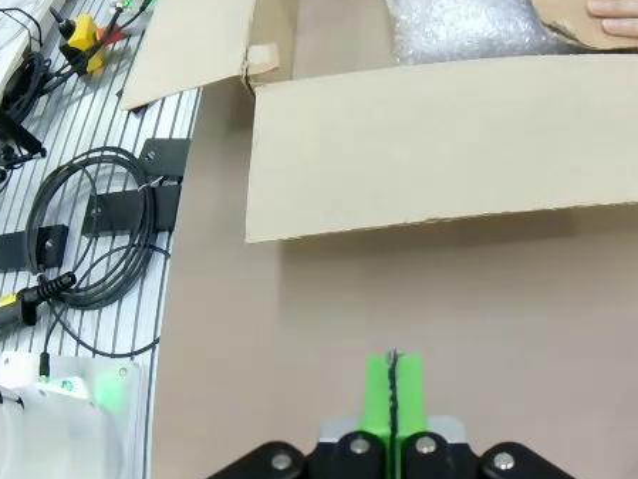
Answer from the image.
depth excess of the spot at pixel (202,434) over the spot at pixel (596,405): 6.8 centimetres
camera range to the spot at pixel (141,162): 66.0 centimetres
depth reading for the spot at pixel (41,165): 74.4 centimetres
